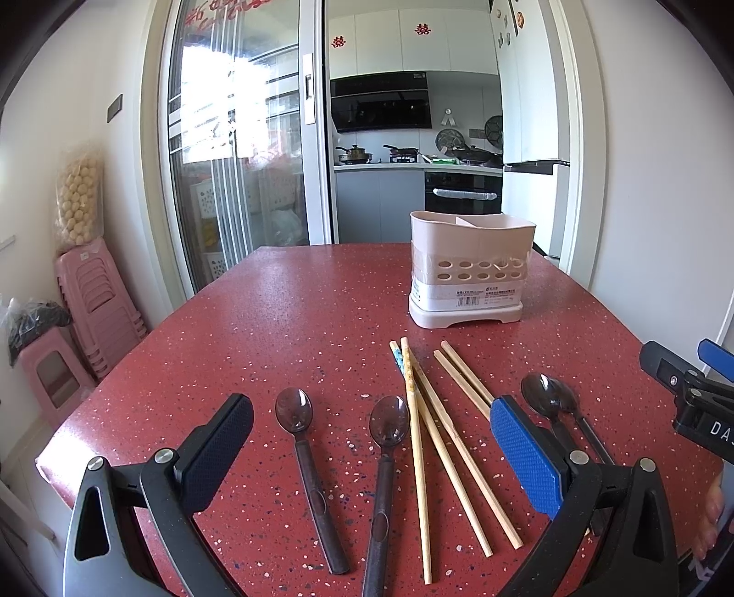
- I need to know: is the red speckled table at x=285, y=312 over 300 mm from the camera? True or false?
= True.
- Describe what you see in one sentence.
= Dark spoons and wooden chopsticks lie on a speckled red table in front of a pale pinkish-beige utensil holder, with gripper jaws in the foreground and a kitchen visible through a sliding glass door behind.
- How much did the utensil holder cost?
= I can't tell from the photo.
- What is the depth value of the beige utensil holder at x=470, y=271, in millimeters? No need to be exact. Digits only.
= 308
- Compute the depth of the wooden chopsticks at x=450, y=423 in camera coordinates. I need it in millimeters. No need to be exact. Digits only.
= 208
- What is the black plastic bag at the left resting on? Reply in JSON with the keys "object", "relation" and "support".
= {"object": "black plastic bag", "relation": "on", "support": "pink stool"}
